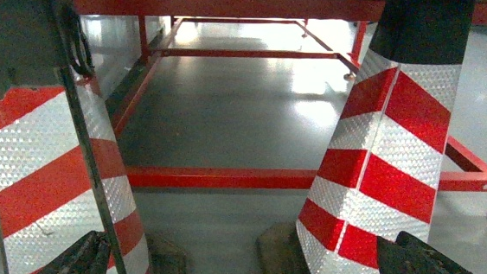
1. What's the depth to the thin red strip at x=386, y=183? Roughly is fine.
I'd estimate 0.55 m.
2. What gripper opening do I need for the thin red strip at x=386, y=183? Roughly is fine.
About 0.06 m.
